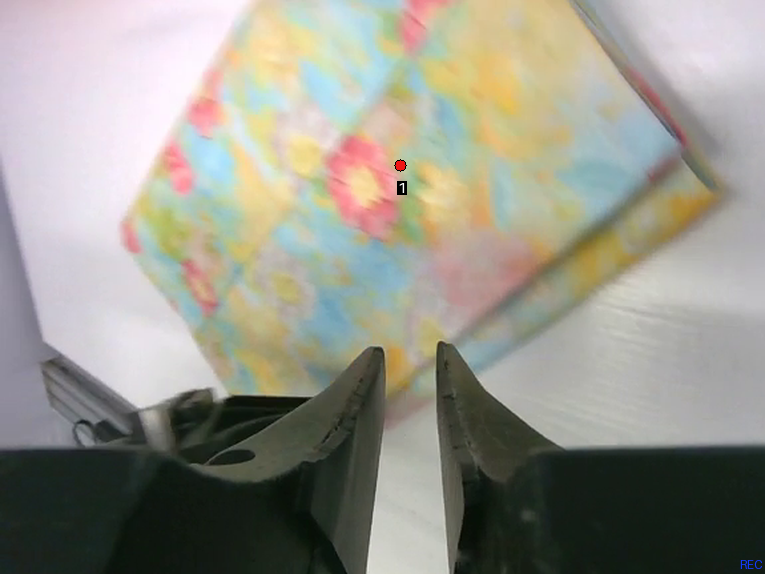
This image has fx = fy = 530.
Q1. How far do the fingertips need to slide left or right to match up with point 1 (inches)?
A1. 0.3 to the left

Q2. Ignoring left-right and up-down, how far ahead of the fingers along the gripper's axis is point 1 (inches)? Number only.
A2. 4.7

